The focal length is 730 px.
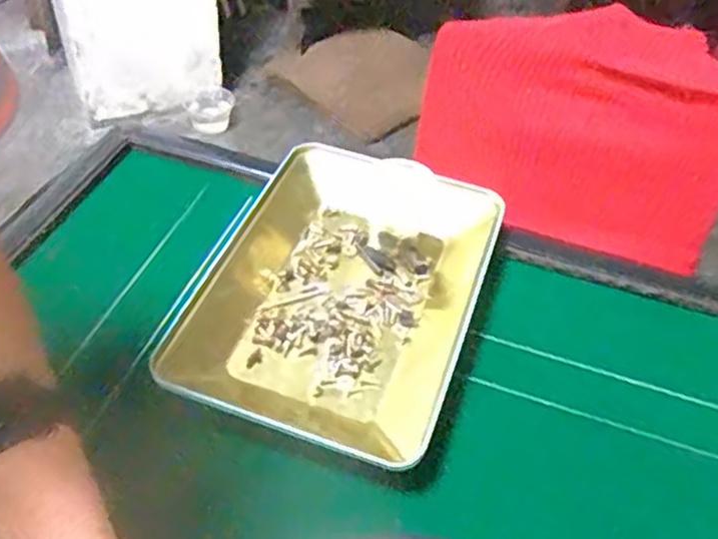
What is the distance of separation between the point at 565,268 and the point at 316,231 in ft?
0.75

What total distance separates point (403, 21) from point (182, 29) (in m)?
0.63

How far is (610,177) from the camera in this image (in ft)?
2.79

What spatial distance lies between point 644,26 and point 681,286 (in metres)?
0.30

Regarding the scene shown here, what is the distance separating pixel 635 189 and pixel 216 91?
138.0cm

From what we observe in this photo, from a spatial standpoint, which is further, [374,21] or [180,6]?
[374,21]

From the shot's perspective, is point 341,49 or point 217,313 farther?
point 341,49

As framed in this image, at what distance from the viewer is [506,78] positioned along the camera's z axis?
835 millimetres

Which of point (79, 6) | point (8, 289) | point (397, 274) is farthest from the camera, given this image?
point (79, 6)

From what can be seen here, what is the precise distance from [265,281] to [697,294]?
1.258 ft

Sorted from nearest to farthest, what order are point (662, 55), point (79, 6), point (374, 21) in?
point (662, 55), point (79, 6), point (374, 21)

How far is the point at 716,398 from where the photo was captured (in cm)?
58.5

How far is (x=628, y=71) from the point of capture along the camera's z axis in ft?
2.66

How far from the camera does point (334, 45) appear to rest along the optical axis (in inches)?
83.67

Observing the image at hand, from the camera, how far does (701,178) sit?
0.83 m

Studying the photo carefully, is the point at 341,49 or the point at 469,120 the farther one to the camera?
the point at 341,49

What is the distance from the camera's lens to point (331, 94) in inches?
85.26

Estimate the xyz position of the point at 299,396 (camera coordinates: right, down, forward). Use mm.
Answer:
(-45, 97, 555)

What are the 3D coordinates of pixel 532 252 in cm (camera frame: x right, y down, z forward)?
(16.2, -1.5, 68.4)

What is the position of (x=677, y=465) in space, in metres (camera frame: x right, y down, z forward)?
(0.235, 0.145, 0.543)

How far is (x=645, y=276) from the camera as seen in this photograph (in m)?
0.67

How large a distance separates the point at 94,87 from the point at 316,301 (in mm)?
1440

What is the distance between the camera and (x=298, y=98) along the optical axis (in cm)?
219.0
